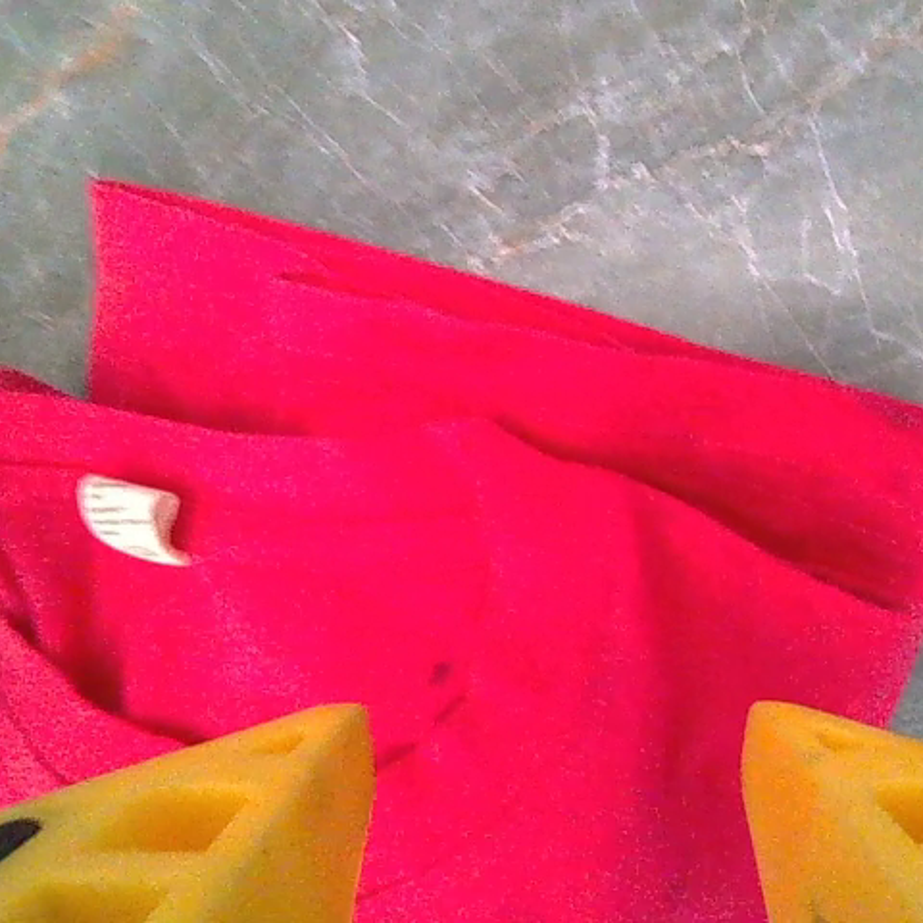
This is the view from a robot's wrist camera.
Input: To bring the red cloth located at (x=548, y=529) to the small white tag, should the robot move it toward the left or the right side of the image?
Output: left
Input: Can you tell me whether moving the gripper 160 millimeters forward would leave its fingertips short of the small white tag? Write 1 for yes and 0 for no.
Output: 0
